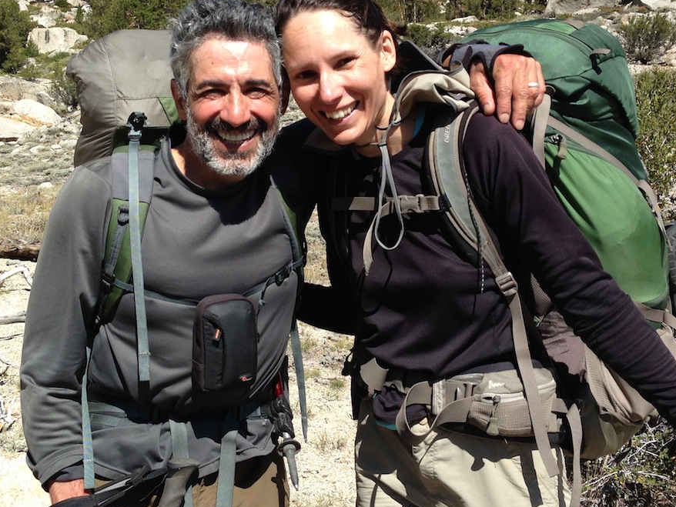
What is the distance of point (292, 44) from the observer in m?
1.54

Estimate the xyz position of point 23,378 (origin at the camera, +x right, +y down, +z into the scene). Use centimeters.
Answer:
(-73, 29, 157)

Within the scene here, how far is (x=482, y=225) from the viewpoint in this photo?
4.75 ft

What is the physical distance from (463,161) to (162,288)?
0.76m

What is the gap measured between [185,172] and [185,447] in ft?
2.24

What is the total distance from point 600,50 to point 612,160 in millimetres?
264

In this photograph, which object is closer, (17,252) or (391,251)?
(391,251)

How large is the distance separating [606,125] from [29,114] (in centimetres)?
1934

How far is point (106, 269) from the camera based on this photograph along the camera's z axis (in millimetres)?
1556

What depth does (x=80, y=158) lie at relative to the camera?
5.74 ft

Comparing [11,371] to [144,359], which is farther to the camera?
[11,371]

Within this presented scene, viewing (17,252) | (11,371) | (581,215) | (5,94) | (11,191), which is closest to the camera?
(581,215)

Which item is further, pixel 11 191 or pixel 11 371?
pixel 11 191

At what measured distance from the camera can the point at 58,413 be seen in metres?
1.59

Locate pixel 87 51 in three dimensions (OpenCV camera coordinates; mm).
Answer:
(-656, -530, 1718)

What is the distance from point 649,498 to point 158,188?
3020 millimetres

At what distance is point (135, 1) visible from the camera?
2370 centimetres

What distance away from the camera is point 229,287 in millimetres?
1626

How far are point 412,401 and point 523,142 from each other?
0.66 meters

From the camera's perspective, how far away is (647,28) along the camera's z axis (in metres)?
16.1

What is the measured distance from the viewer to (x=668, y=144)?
378 centimetres

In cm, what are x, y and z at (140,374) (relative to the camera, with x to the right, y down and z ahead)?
(-46, 28, 157)

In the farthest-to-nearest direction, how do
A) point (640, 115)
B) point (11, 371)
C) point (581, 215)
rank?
point (11, 371) → point (640, 115) → point (581, 215)
